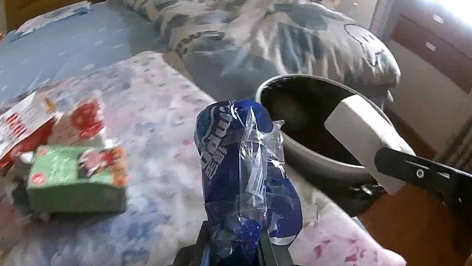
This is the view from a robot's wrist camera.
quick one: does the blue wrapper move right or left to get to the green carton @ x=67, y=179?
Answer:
left
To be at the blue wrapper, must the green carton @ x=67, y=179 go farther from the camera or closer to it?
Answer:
closer
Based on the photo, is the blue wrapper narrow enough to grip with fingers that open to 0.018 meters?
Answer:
No
